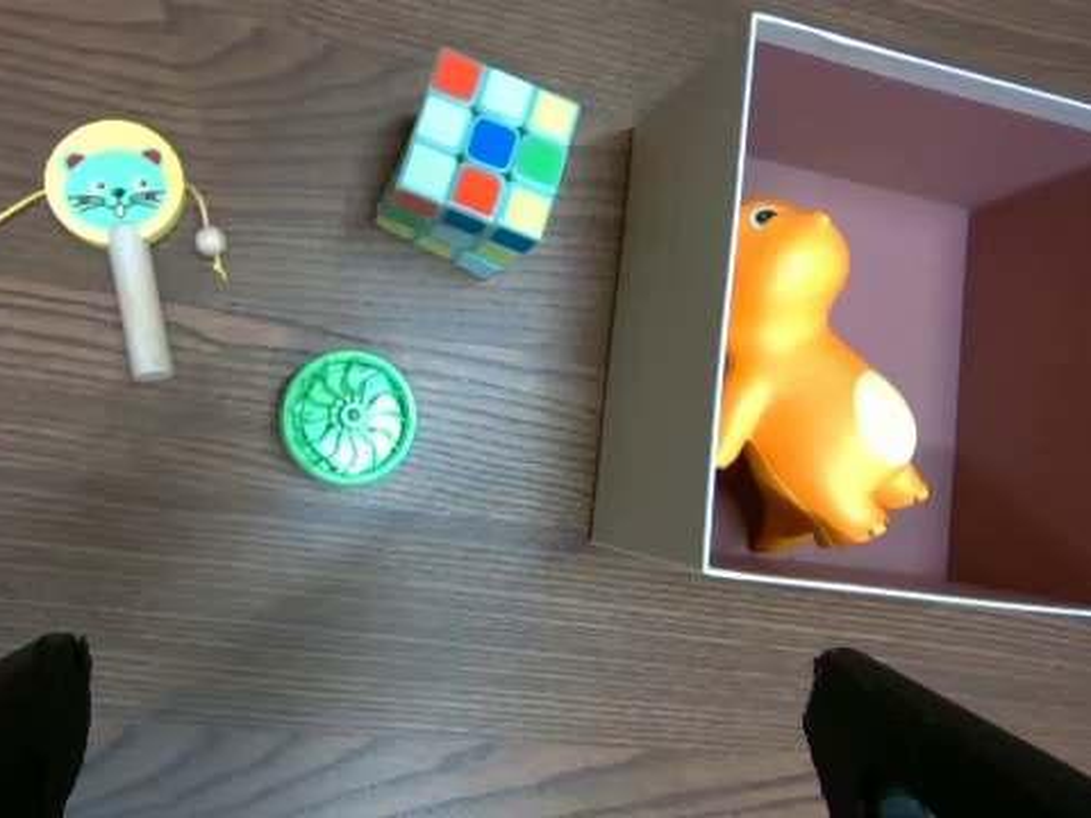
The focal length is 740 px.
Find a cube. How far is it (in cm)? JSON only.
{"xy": [467, 201], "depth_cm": 26.2}
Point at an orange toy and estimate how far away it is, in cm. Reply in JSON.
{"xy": [821, 419], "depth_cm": 27.9}
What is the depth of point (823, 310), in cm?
29.1
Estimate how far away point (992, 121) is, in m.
0.292
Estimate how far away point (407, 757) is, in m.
0.300
